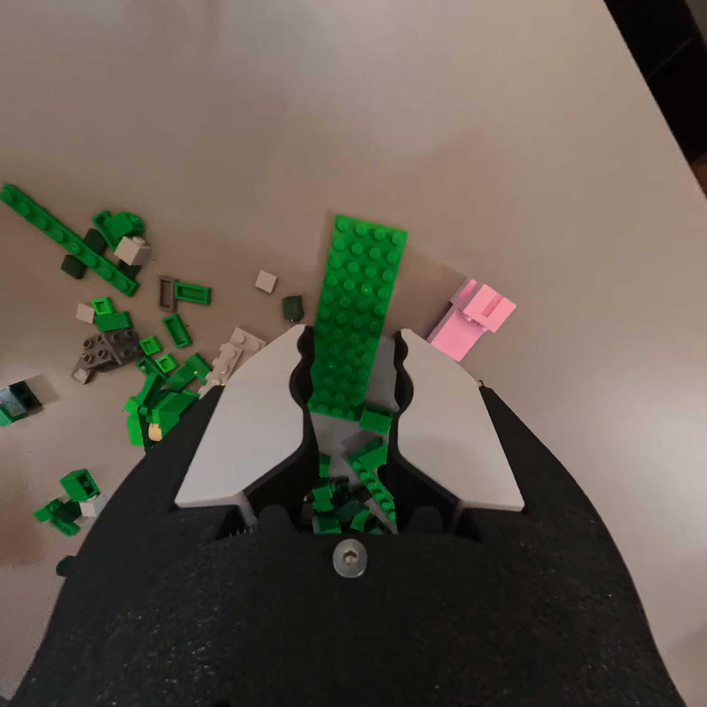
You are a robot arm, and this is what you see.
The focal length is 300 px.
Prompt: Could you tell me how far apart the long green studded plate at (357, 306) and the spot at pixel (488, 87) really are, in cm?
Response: about 9.8 cm

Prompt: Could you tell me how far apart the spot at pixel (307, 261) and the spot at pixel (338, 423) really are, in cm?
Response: about 8.6 cm

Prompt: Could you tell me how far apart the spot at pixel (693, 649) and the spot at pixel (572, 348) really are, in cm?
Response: about 24.9 cm

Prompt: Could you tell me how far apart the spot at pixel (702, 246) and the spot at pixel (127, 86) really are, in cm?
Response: about 24.9 cm

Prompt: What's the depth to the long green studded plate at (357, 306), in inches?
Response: about 5.3 in

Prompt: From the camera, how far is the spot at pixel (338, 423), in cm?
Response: about 16.2 cm

